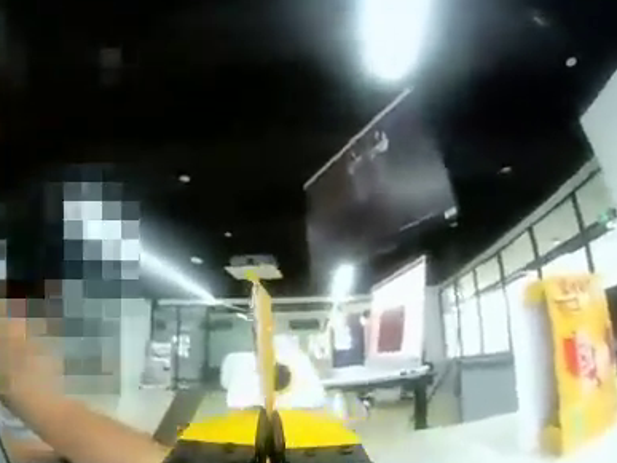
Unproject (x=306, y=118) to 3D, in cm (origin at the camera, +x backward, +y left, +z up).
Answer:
(-242.5, 0.0, 84.5)

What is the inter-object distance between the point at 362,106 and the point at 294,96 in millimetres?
509

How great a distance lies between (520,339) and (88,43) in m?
2.46

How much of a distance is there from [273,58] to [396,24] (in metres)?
0.81

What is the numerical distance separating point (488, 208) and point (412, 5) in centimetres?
271.0

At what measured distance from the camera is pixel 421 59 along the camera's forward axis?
78.32 inches

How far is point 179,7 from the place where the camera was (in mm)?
1521

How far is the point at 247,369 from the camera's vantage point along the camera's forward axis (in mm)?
241

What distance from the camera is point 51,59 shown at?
1534mm

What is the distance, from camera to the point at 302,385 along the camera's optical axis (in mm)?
232

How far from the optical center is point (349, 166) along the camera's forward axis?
95.7 cm

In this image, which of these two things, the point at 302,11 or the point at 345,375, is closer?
the point at 345,375

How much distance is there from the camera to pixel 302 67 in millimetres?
2030

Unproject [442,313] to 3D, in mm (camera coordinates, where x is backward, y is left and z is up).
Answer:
(-4945, -2161, -1276)

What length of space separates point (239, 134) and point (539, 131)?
2703mm

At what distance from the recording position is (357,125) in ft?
8.15

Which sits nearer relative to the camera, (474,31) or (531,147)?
(474,31)

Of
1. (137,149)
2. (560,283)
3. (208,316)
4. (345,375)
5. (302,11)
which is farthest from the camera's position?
(208,316)

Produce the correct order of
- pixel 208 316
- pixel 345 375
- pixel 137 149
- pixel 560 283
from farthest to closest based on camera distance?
pixel 208 316
pixel 137 149
pixel 345 375
pixel 560 283

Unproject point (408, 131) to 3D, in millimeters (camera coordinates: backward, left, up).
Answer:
(-765, -247, 241)

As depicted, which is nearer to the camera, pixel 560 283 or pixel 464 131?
pixel 560 283

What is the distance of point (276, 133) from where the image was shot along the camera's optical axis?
253.8 cm

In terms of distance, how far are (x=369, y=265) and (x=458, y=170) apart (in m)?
2.56
